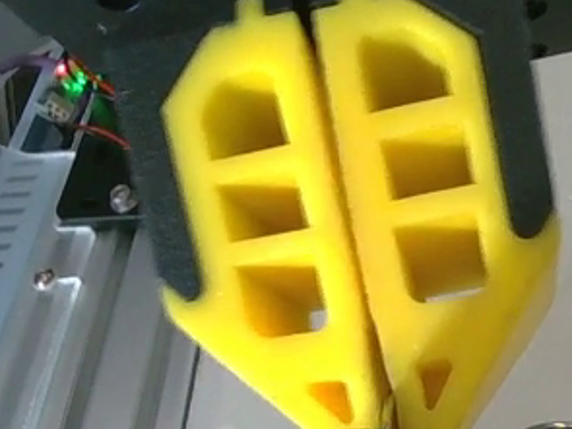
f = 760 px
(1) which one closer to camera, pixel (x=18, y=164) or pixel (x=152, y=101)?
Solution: Pixel (x=152, y=101).
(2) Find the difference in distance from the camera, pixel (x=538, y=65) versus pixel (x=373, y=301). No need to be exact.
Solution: 294 mm.
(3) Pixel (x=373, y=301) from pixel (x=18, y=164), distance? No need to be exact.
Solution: 359 mm.
